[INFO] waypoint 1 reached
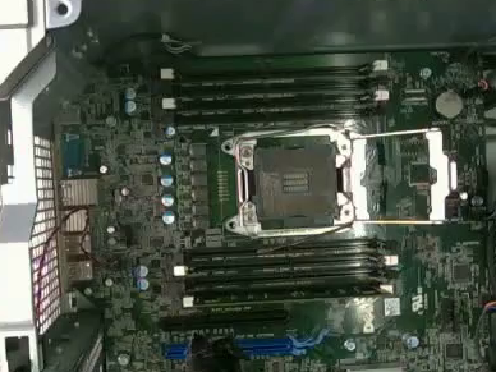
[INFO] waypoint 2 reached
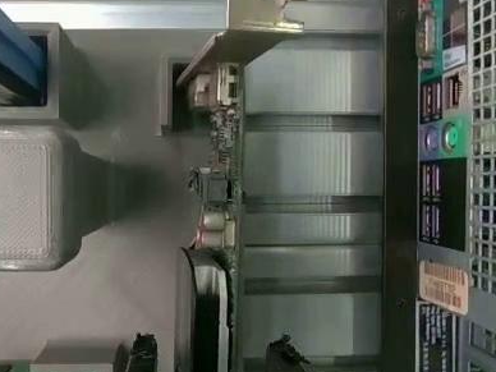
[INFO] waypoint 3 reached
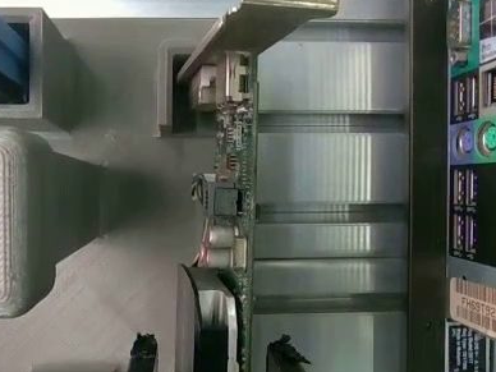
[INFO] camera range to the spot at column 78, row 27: 8.2 in
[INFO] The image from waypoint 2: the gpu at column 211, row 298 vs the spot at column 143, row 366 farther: the gpu at column 211, row 298
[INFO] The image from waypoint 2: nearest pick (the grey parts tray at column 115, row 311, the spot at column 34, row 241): the spot at column 34, row 241
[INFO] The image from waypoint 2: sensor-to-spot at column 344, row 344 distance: 10.0 in
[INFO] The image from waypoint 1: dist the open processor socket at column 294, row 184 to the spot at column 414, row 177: 3.5 in
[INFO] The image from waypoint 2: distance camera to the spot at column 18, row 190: 3.6 in
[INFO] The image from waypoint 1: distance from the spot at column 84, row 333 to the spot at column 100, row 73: 7.0 in
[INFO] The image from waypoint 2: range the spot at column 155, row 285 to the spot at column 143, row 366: 4.5 in
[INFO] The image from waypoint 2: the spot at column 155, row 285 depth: 9.3 in
